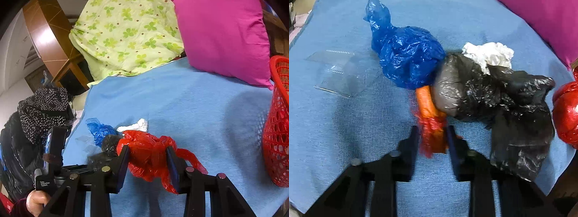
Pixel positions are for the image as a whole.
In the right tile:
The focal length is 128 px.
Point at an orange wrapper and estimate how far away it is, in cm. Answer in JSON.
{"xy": [429, 107], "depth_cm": 12.0}
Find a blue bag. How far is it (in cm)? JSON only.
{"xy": [406, 57], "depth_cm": 10.1}
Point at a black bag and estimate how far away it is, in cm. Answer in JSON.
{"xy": [494, 95], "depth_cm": 8.4}
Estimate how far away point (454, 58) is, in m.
0.10
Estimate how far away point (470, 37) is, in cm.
19.6
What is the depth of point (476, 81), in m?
0.09
